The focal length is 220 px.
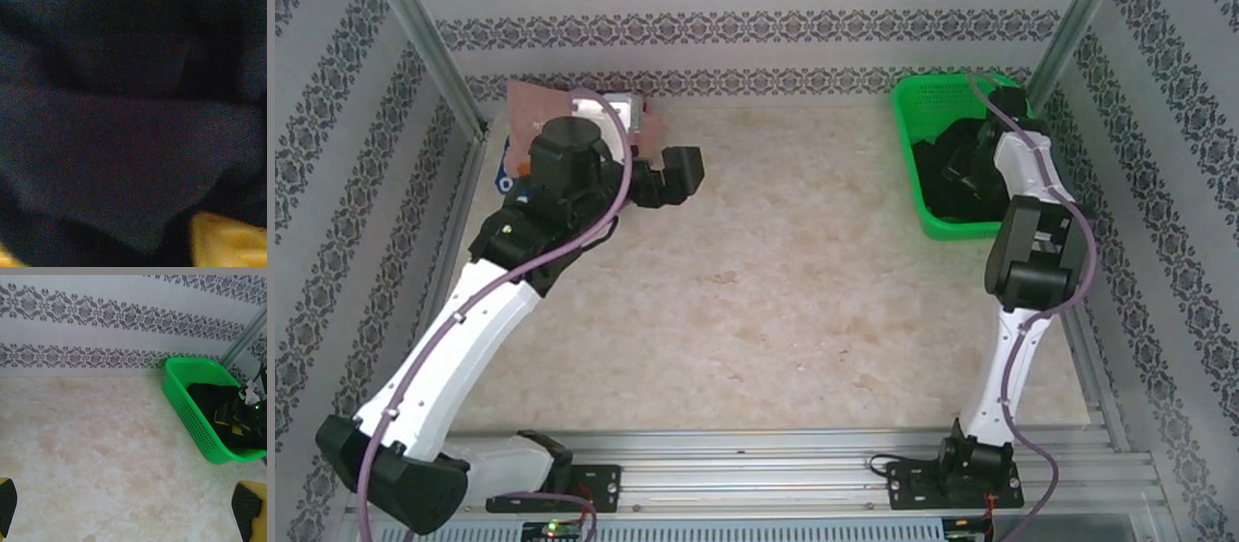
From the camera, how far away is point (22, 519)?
1.200ft

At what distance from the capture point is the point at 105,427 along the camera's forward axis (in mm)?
561

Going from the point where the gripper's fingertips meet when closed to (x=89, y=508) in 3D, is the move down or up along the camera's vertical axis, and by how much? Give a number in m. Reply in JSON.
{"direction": "down", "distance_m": 0.161}

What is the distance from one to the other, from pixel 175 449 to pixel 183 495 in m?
0.125

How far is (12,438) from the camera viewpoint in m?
0.451

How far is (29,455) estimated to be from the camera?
44.2 cm

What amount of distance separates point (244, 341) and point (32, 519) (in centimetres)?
82.0

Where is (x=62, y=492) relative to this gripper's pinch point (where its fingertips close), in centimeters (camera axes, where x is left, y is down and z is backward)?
(13.6, 13.0, -32.7)

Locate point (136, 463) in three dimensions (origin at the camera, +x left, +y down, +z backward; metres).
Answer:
(-0.007, 0.133, -0.526)

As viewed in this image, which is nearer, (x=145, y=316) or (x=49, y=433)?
(x=49, y=433)

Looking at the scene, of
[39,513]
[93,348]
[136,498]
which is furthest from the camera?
[93,348]

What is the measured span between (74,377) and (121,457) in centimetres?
27.7

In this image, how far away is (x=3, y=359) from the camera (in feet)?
1.645

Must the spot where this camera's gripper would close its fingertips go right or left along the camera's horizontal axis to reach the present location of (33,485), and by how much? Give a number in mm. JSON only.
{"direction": "left", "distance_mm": 189}

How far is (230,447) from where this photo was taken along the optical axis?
0.641 m

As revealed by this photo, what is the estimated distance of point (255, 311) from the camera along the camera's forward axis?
71.5 centimetres

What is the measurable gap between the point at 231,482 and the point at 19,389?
1.991ft

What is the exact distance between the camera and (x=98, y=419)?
56.7cm

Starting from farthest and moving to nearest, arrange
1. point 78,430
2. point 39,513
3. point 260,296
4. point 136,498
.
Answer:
point 260,296
point 78,430
point 136,498
point 39,513

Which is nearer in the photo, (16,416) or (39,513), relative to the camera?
(39,513)

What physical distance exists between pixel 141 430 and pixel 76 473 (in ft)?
0.706

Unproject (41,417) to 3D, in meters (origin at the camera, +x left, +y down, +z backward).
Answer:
(0.219, 0.022, -0.508)

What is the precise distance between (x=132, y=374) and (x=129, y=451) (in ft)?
0.948

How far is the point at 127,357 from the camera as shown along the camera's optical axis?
0.659 m

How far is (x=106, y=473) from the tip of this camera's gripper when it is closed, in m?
0.407

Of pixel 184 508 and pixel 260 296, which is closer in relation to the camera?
pixel 184 508

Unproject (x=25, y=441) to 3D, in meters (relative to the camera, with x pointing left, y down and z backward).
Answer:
(0.232, 0.071, -0.458)
